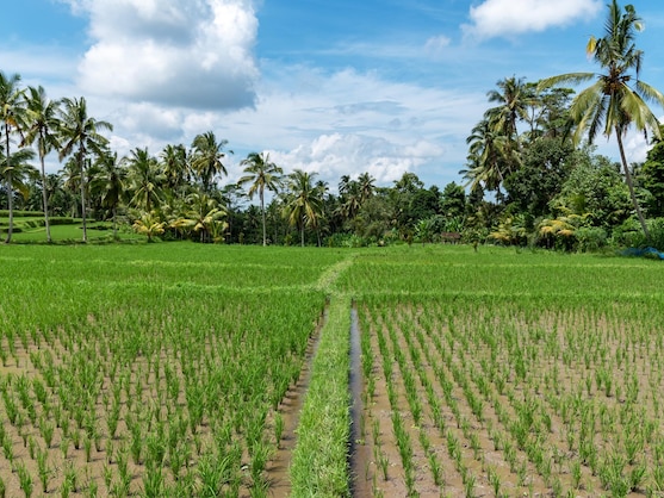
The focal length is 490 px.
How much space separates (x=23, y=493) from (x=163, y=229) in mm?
29787

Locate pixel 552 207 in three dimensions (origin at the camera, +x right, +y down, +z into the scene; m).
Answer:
(10.69, -2.00, 23.98)

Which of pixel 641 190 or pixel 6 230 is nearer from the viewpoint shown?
pixel 641 190

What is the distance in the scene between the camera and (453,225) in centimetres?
3468

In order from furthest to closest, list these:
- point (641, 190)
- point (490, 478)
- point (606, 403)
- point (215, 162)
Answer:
point (215, 162)
point (641, 190)
point (606, 403)
point (490, 478)

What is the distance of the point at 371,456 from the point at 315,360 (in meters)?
1.78

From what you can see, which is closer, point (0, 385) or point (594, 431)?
point (594, 431)

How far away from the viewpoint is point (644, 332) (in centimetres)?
652

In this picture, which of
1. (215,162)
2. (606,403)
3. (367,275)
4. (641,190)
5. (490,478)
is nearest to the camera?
(490,478)

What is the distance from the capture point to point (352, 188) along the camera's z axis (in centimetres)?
4509

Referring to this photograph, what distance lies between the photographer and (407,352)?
5.56 metres

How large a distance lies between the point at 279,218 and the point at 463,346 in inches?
1463

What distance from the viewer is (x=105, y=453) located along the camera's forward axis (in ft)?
9.99

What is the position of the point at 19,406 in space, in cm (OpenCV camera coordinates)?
(-241, 122, 371)

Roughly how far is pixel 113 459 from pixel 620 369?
185 inches

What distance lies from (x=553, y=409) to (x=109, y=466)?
3216 mm

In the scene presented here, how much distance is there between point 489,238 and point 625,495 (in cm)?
2865

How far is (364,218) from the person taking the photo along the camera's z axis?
37.6 meters

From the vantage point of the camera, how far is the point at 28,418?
3491 mm

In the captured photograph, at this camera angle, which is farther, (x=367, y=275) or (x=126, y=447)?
(x=367, y=275)

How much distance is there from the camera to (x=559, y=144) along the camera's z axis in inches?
981

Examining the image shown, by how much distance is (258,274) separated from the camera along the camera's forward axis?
1199 cm

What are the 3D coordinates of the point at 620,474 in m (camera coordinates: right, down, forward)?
(1.63, 1.28, 2.80)
